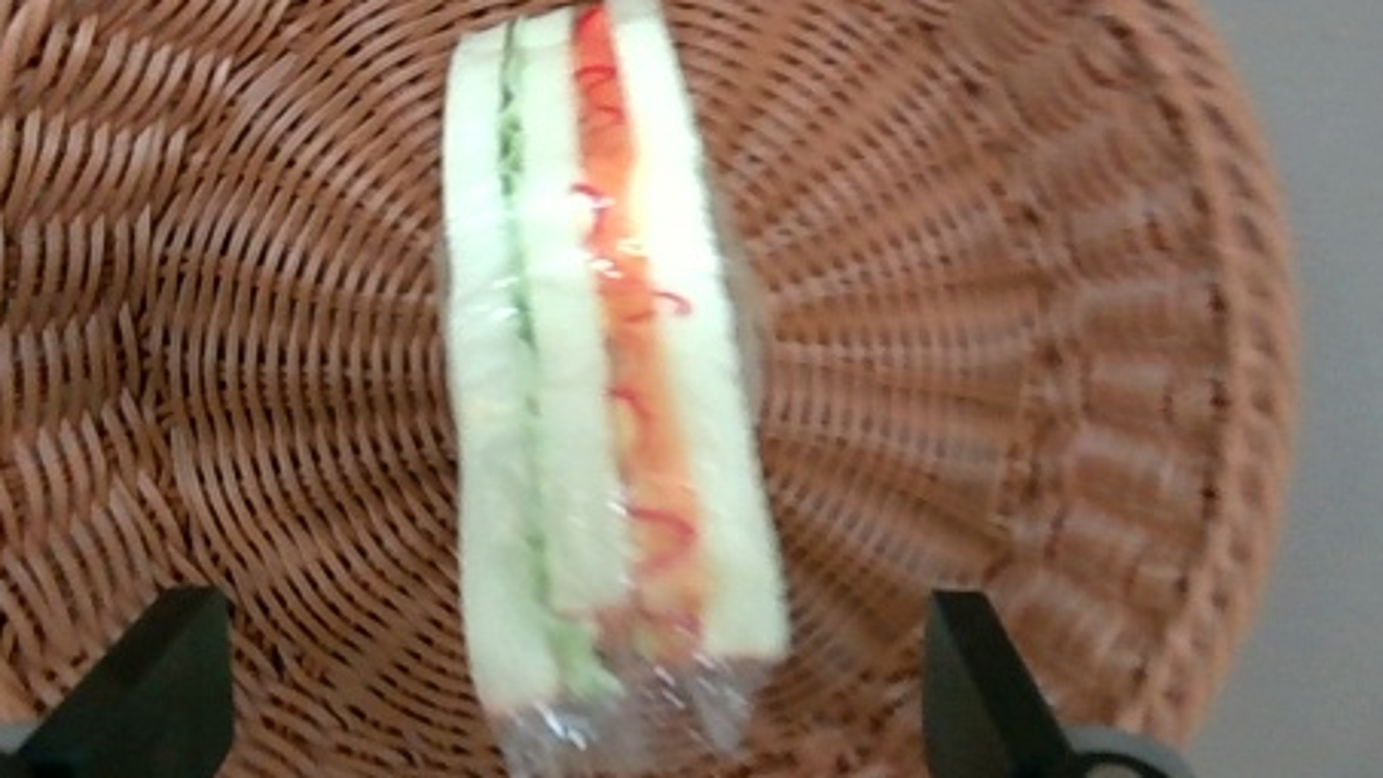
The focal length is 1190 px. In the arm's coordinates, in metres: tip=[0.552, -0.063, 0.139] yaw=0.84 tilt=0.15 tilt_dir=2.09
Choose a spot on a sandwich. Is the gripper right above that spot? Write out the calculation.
Sandwich: pixel (599, 401)
Spot straight below the gripper: (588, 582)
Error right in the picture ≈ 0.003 m
Error up in the picture ≈ 0.025 m
Picture right, in the arm's axes = (cos(yaw), sin(yaw)) = (cos(0.84), sin(0.84)) = (0.667, 0.745)
Picture up, in the arm's axes = (-sin(yaw), cos(yaw)) = (-0.745, 0.667)
Move = error right · picture right + error up · picture up = 0.003 · (0.667, 0.745) + 0.025 · (-0.745, 0.667) = (-0.017, 0.019) m
Goal = tip + move = (0.552, -0.063) + (-0.017, 0.019) = (0.535, -0.044) m
Length of the move = √((-0.017)² + 0.019²) = 0.025 m
Lined up (within 0.02 m)? 0.025 ≥ 0.02, so no
